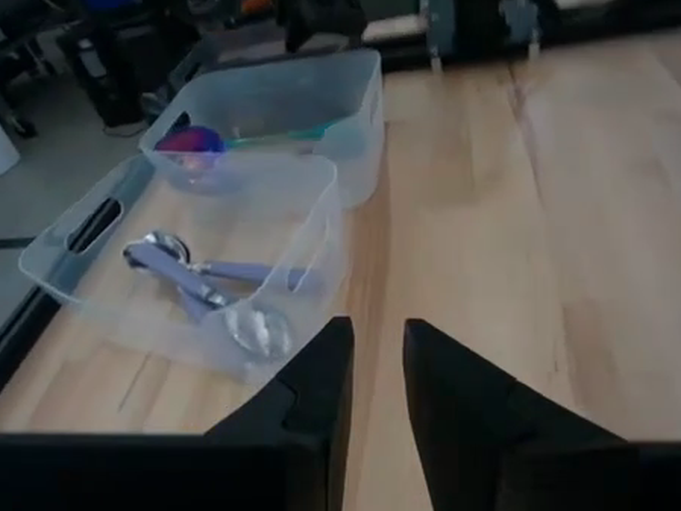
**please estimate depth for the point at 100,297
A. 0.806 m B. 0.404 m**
B.

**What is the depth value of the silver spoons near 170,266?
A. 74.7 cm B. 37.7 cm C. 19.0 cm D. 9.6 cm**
B.

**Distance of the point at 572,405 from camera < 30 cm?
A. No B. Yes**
B.

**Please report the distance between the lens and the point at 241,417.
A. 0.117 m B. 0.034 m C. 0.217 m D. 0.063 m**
D.

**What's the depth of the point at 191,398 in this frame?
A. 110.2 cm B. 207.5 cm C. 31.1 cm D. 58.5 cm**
C.

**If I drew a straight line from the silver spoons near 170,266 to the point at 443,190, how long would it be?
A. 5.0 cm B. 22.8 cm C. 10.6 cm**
B.

